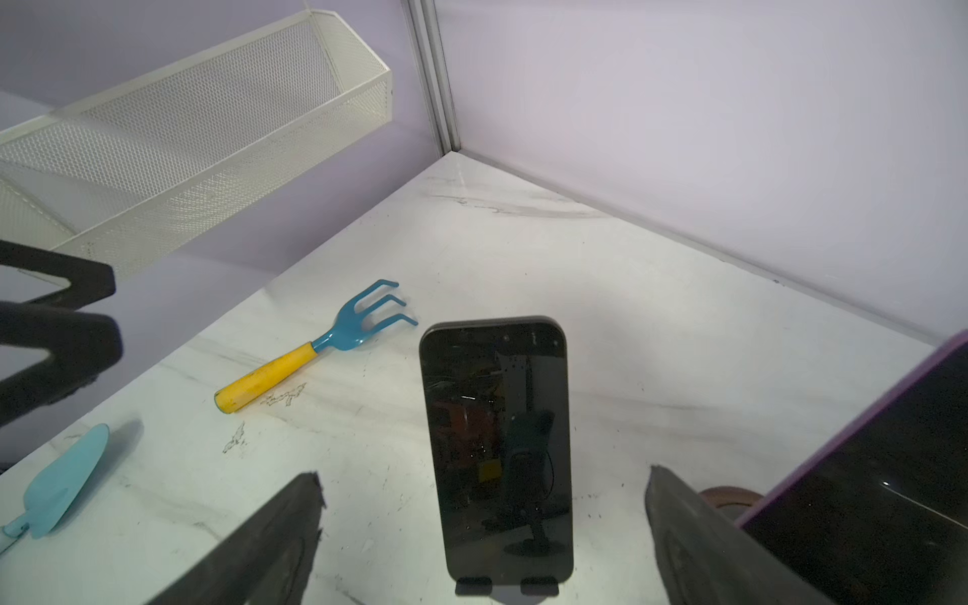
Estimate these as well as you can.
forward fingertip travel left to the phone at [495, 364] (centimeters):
7
